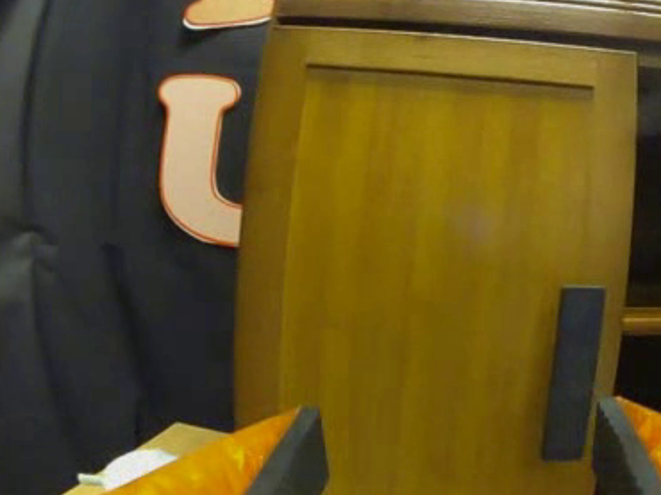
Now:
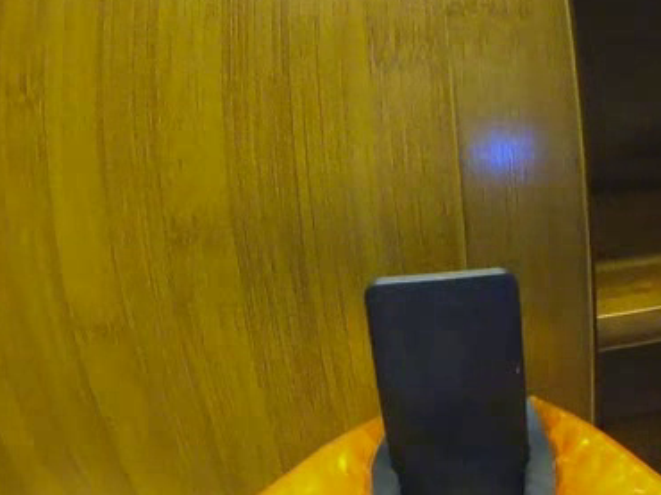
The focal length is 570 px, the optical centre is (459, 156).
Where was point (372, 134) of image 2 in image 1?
[557, 242]
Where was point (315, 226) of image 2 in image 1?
[530, 272]
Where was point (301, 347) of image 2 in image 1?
[513, 318]
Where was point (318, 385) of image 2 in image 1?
[516, 334]
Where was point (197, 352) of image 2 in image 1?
[468, 317]
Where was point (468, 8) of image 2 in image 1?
[598, 201]
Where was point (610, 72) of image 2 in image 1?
[646, 197]
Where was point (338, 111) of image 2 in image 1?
[546, 232]
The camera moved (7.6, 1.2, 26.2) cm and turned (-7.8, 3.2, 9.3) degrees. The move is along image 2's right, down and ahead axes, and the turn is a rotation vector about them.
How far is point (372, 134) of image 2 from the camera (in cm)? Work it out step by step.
In image 1: (557, 242)
Lens distortion: too large to triangulate
Depth by eye ~ 14.6 cm
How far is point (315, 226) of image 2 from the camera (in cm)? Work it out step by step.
In image 1: (530, 272)
Lens distortion: too large to triangulate
Depth by eye ~ 14.5 cm
